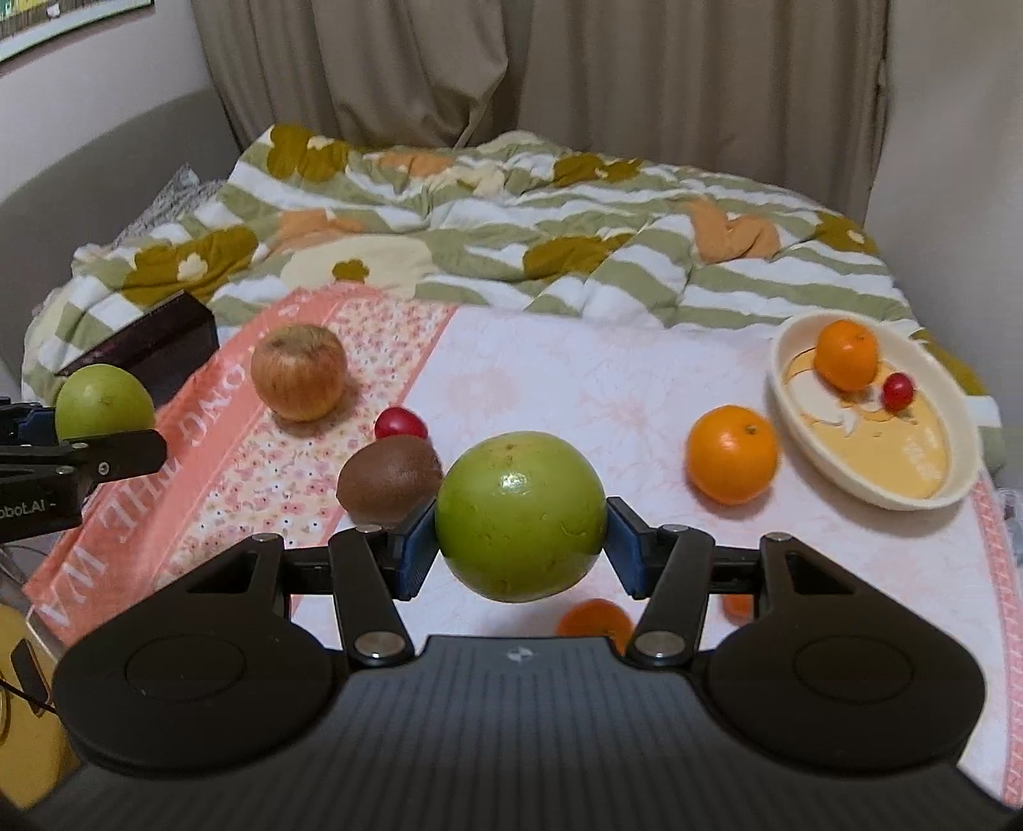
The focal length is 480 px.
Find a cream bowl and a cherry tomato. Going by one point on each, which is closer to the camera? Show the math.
Cream bowl: at (797, 335), depth ≈ 33.5 cm
Cherry tomato: at (396, 419), depth ≈ 29.3 cm
Compare the depths: 29.3 < 33.5
Closer: cherry tomato
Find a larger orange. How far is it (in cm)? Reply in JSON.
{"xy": [733, 445], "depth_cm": 24.4}
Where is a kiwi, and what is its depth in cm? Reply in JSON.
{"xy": [396, 472], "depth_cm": 24.7}
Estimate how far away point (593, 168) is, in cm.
112.2
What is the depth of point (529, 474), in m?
0.117
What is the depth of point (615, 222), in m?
0.882
